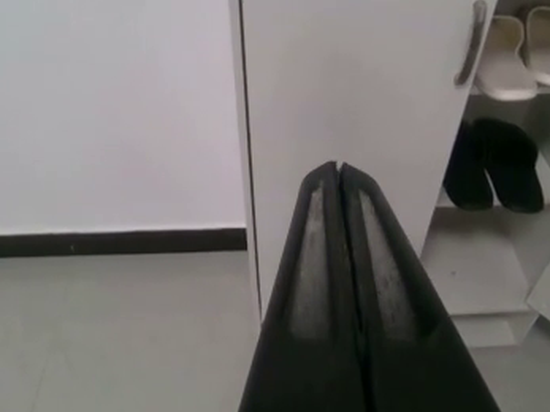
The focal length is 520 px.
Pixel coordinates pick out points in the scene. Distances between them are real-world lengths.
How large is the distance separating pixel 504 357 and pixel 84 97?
3.306 feet

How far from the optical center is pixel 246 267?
1238mm

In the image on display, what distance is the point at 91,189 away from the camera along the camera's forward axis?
3.655 ft

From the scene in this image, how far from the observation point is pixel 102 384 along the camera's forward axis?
1.063 m

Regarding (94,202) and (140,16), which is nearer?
(140,16)

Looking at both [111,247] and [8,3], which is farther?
[111,247]

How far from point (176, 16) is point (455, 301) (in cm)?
73.6

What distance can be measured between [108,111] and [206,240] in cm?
39.3

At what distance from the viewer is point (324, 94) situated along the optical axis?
593 mm

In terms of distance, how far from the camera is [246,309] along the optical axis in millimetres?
1168

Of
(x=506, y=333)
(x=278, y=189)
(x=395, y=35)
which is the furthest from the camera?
(x=506, y=333)

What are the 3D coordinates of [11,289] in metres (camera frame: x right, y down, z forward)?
(-0.598, 0.189, 1.203)

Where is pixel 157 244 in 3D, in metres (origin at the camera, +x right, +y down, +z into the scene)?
(-0.275, 0.091, 1.234)

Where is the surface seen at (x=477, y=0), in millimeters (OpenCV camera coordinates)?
(208, -211, 522)

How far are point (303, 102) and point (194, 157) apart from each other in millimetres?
502

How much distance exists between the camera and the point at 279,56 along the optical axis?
1.804 ft

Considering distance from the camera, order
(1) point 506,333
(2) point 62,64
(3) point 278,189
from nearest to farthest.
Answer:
(3) point 278,189, (2) point 62,64, (1) point 506,333

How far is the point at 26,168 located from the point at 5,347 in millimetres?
383

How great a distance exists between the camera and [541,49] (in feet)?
2.419

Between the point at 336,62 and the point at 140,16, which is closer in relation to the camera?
the point at 336,62

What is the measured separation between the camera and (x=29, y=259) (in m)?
1.253

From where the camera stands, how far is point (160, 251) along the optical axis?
1.253 meters

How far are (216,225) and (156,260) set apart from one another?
0.172 meters
